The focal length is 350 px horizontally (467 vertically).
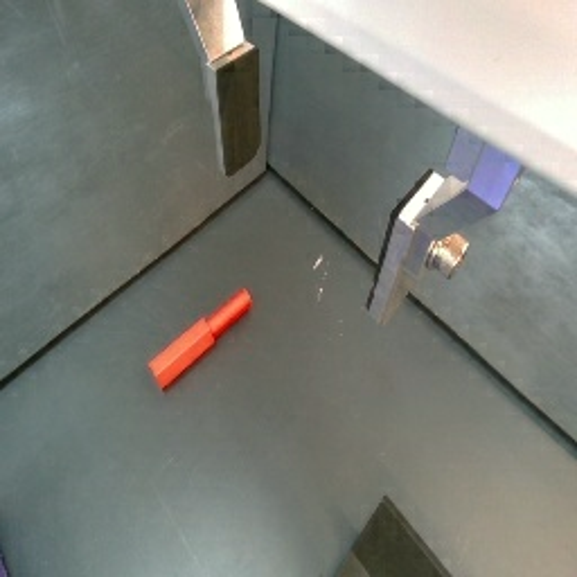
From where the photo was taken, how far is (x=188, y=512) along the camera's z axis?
0.263 meters

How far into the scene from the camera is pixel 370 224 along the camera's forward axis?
373mm

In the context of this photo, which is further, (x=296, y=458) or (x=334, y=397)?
(x=334, y=397)

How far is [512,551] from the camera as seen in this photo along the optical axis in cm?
25.3

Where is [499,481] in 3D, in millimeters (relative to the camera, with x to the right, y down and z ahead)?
(171, 112, 275)

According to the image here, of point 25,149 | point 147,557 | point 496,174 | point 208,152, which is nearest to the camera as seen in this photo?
point 496,174

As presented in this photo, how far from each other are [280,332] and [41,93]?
266 millimetres

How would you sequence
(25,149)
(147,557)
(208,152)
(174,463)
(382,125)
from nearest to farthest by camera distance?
(147,557) → (174,463) → (25,149) → (382,125) → (208,152)

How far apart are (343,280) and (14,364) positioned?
30.9 cm

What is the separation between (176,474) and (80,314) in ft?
0.501

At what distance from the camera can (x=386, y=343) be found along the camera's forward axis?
331mm

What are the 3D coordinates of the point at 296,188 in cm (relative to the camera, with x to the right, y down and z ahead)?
(1.8, -9.2, 42.1)

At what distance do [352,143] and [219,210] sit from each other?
16.0 centimetres

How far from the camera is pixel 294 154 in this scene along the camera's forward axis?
1.381 ft

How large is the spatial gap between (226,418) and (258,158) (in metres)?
0.239

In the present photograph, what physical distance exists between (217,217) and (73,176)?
0.477 feet

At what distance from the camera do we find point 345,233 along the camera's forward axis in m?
0.388

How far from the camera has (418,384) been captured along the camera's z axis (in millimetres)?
312

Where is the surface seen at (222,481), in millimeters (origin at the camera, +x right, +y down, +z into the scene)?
(-46, 111, 273)

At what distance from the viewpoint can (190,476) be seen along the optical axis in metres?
0.275

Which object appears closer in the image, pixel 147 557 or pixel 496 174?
pixel 496 174

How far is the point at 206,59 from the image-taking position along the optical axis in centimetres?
11.4

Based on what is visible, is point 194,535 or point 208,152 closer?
point 194,535
